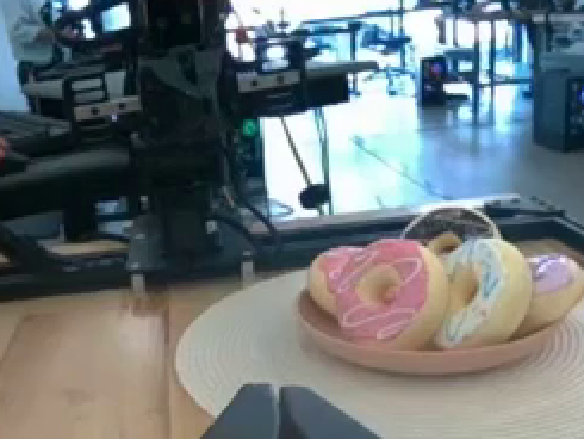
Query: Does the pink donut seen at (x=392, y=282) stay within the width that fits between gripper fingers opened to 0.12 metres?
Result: yes
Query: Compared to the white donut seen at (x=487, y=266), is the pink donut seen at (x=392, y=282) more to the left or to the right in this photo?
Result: left
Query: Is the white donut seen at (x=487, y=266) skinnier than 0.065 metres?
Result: yes
